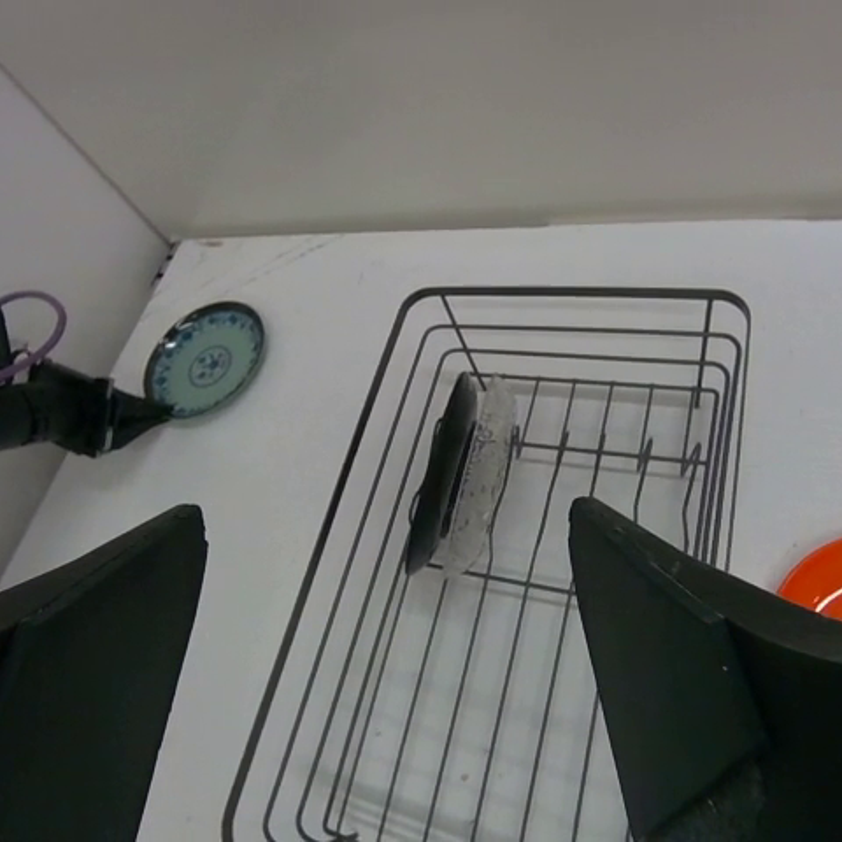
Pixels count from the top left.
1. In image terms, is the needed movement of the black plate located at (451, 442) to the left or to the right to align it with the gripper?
Left.
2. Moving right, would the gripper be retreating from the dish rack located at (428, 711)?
No.
